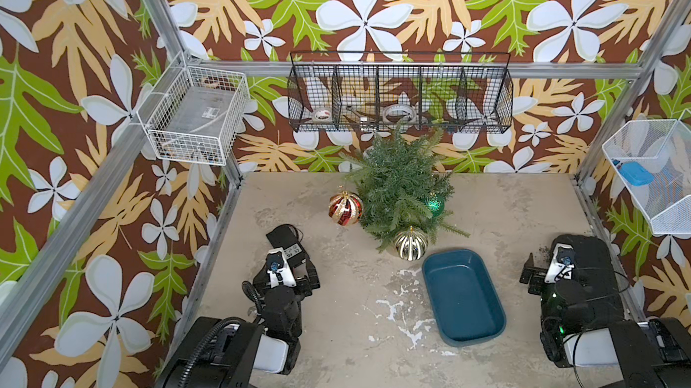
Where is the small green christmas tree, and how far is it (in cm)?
(403, 189), 83.1 cm
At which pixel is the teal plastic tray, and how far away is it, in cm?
(465, 301), 94.7 cm
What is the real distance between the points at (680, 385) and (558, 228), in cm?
70.6
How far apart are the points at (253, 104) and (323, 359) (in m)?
0.735
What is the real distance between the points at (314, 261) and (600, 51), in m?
0.945
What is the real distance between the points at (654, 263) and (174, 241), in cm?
123.3
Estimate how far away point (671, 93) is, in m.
0.876
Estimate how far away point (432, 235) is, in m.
0.863
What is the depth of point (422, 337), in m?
0.887
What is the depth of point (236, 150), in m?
1.185
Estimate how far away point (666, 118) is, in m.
0.899
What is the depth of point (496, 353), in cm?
86.5
